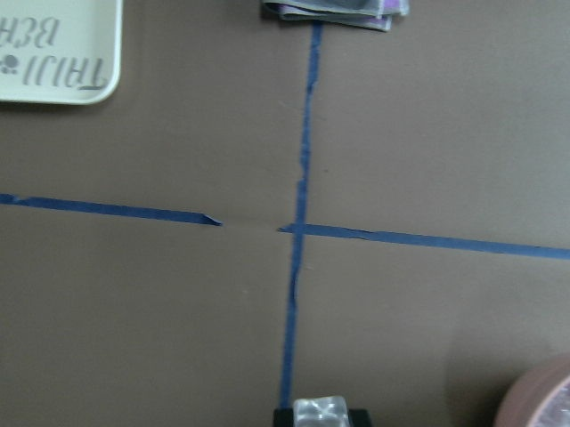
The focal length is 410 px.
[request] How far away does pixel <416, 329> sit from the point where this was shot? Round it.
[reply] About 15 inches
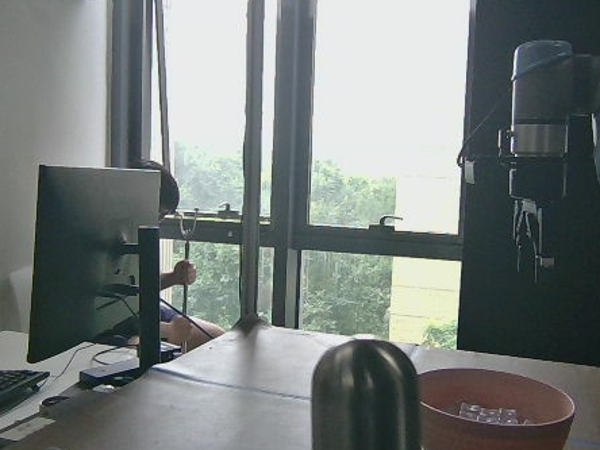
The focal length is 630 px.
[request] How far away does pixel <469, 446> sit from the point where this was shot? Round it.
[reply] About 26 inches
